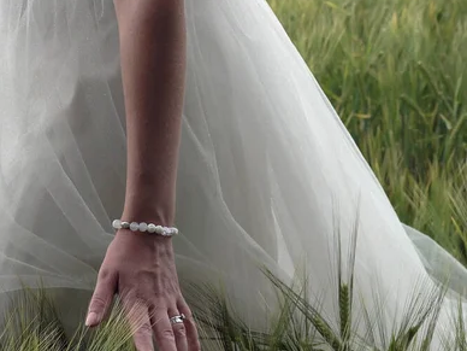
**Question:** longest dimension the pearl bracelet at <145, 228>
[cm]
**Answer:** 6.8cm

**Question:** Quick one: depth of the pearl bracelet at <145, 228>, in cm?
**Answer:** 191.3cm

